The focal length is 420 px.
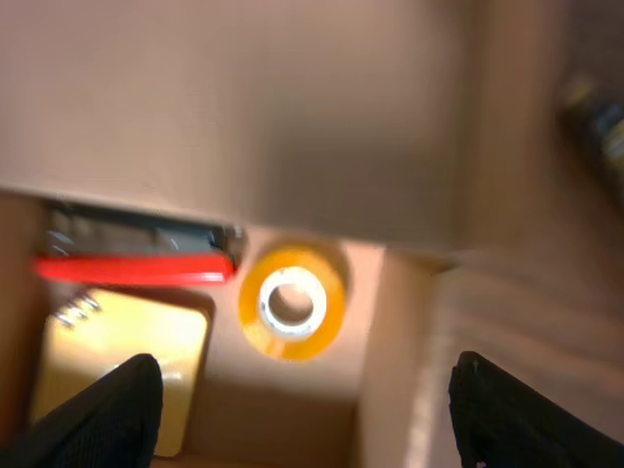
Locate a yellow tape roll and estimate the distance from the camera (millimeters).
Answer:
(294,302), 233 millimeters

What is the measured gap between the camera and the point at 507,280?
23.6 centimetres

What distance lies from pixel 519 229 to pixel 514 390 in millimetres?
183

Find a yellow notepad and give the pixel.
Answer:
(144, 330)

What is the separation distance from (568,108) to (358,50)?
0.504 ft

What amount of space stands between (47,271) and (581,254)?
0.290 m

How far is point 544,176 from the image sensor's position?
235 millimetres

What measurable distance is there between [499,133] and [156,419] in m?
0.220

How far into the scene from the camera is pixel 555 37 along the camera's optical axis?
0.767 ft

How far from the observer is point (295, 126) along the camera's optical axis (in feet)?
0.454

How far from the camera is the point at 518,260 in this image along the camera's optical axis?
0.236 meters

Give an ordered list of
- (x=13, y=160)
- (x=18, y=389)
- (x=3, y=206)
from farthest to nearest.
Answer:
(x=18, y=389), (x=3, y=206), (x=13, y=160)

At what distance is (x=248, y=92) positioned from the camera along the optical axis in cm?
13.9

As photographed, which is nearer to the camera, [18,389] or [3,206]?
[3,206]

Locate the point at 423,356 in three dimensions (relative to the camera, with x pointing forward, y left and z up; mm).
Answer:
(147, -38, -42)

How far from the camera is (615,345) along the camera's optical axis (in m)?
0.238

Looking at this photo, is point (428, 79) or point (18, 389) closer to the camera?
point (428, 79)

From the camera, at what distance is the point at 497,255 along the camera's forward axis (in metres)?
0.236

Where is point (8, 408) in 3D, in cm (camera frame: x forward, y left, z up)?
(21.6, 16.0, -9.2)
